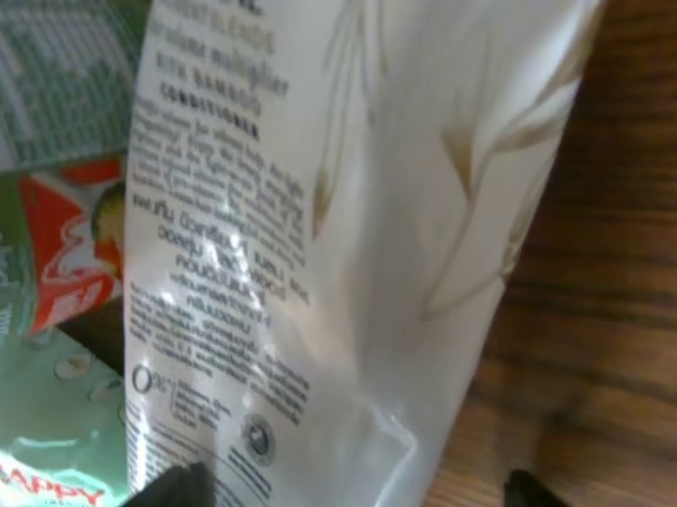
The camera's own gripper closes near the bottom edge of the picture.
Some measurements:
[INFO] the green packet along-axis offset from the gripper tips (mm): 50
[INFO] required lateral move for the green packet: left
